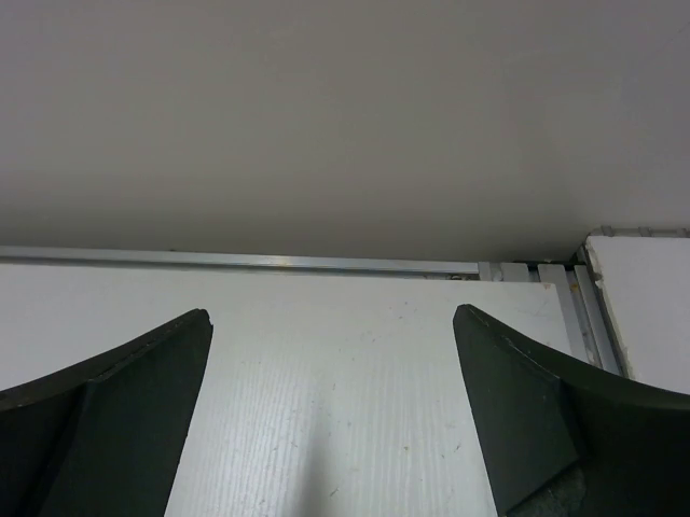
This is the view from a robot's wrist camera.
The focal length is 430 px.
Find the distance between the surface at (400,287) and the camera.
12 in from the camera.
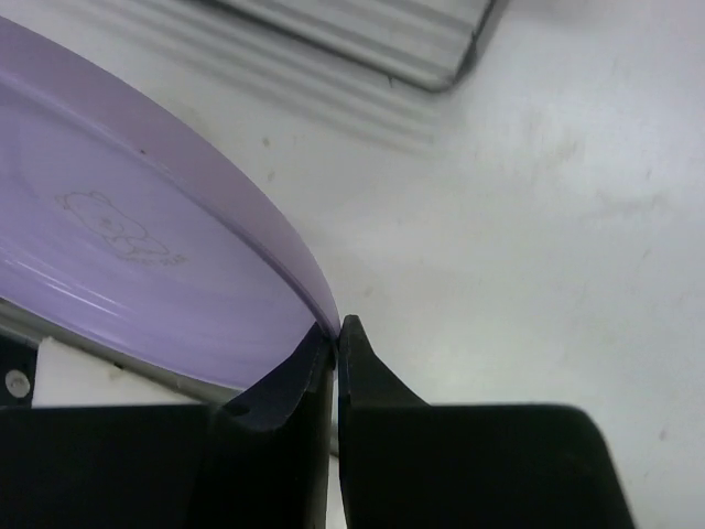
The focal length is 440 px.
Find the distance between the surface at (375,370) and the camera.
4 in from the camera.
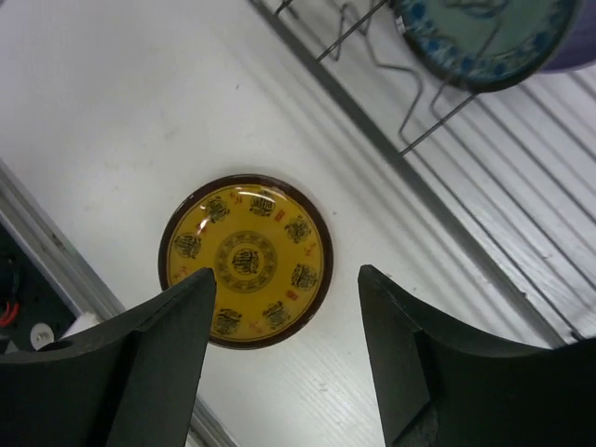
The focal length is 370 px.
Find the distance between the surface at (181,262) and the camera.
13 in from the camera.
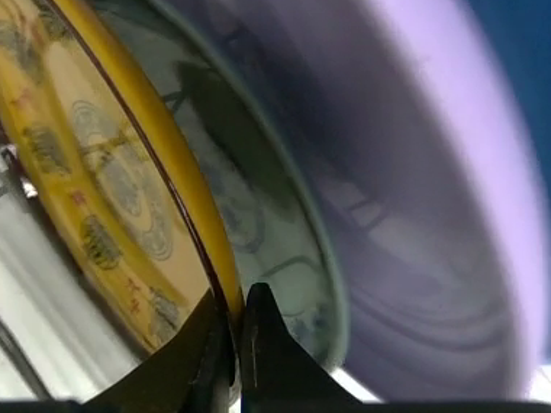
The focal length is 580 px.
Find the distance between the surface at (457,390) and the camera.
5 in from the camera.
